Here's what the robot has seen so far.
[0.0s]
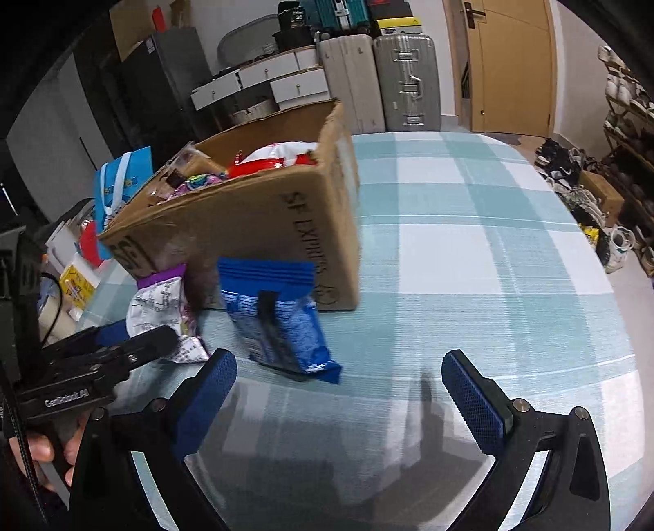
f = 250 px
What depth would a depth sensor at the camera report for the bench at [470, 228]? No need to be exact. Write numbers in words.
Twenty-one centimetres
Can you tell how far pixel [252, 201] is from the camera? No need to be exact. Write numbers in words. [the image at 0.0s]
Eleven centimetres
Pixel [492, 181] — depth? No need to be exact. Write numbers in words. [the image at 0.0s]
Twenty-five centimetres
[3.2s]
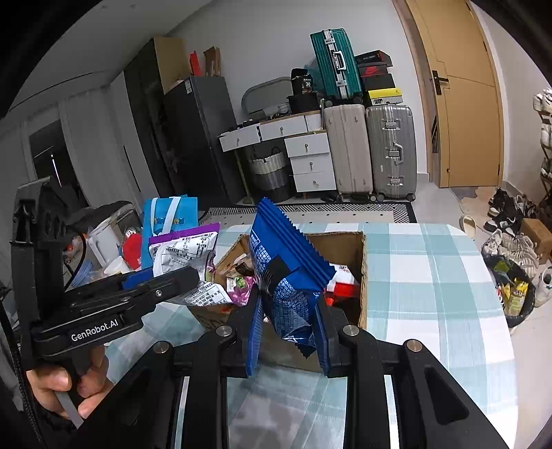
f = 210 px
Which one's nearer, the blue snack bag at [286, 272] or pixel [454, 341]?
The blue snack bag at [286, 272]
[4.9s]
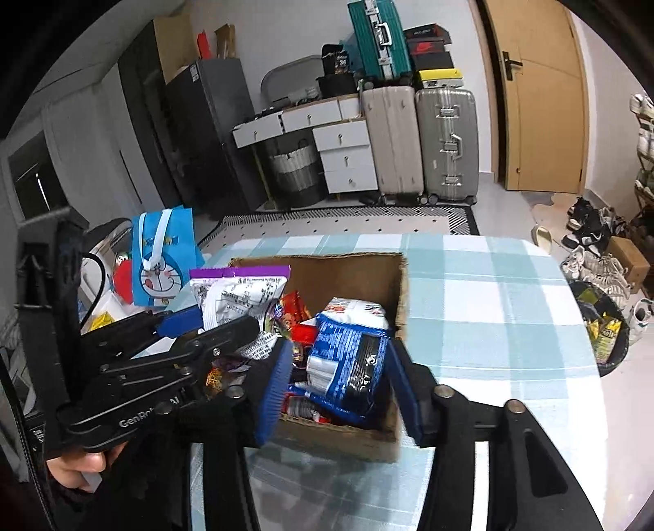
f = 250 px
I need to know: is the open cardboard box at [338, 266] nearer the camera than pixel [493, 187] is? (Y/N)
Y
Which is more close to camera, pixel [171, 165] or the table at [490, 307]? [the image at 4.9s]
The table at [490, 307]
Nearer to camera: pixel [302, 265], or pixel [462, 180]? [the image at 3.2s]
Pixel [302, 265]
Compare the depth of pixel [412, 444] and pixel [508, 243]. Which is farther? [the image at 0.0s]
Pixel [508, 243]
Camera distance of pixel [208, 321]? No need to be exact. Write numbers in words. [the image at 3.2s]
Twenty-four centimetres
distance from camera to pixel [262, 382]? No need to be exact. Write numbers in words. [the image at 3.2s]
Twenty-four centimetres
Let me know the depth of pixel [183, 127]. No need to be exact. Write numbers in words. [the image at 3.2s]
One hundred ninety-five centimetres
